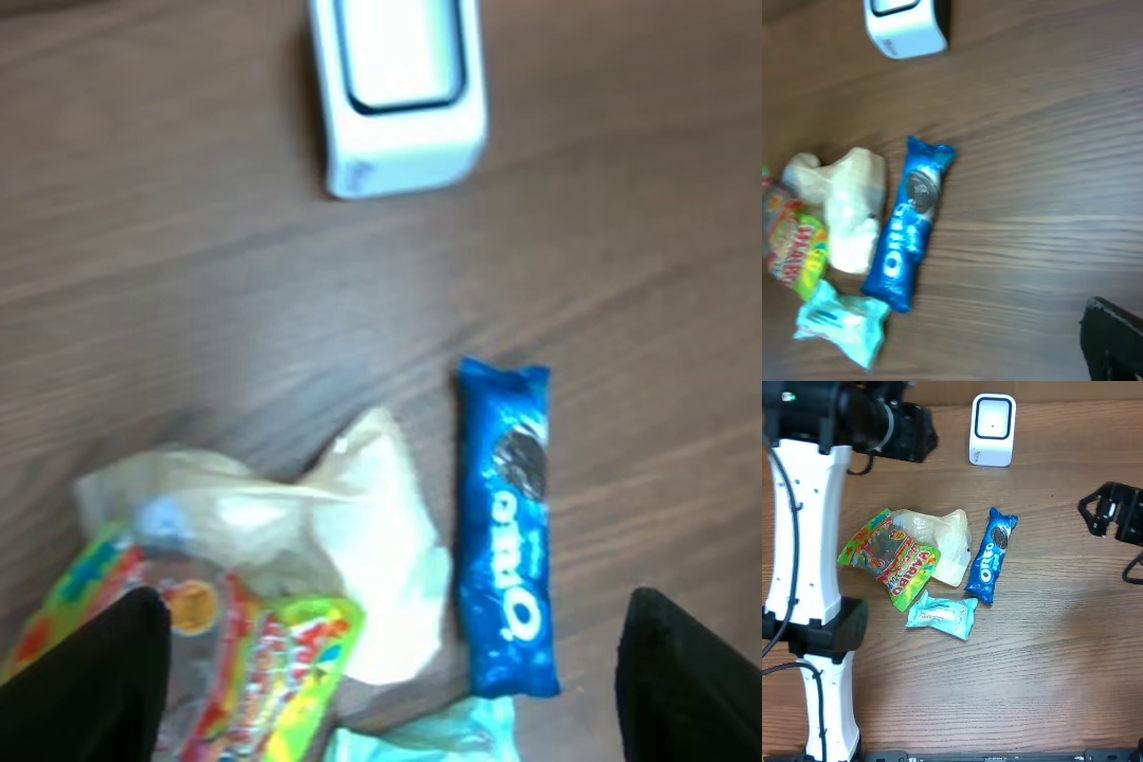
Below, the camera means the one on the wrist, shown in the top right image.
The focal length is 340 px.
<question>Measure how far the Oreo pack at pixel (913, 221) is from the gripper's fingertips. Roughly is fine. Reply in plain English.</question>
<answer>The distance separating the Oreo pack at pixel (913, 221) from the fingertips is 29 cm.</answer>
